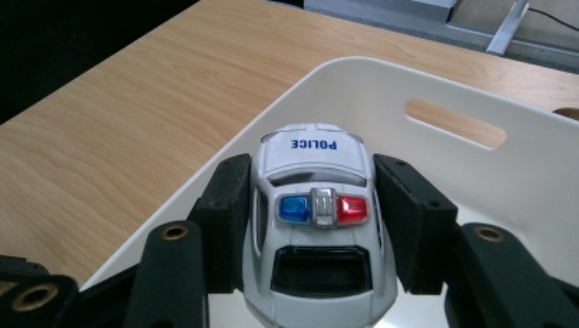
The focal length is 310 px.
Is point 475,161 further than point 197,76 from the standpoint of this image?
No

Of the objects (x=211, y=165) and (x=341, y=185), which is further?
(x=211, y=165)

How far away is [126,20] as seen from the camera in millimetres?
1125

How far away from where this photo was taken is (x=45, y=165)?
1.041ft

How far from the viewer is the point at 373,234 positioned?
0.08 m

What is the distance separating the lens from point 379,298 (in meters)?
0.07

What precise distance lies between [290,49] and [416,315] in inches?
13.42

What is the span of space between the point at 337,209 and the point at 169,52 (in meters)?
0.44

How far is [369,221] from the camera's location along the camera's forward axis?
7.9 cm

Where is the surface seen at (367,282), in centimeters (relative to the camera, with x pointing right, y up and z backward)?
(1.8, -2.8, -7.3)

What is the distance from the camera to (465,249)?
0.216 feet

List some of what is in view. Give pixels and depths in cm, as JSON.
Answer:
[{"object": "white toy police car", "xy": [316, 227], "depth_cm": 7.6}]

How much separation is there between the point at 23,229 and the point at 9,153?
0.12 meters

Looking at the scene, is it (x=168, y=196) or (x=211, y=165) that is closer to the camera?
(x=211, y=165)

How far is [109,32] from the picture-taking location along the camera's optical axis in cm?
110.1

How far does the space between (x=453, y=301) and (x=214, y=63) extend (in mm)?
401

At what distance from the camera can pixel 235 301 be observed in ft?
0.72

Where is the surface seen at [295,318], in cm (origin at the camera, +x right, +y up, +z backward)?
(0.1, -3.5, -7.0)
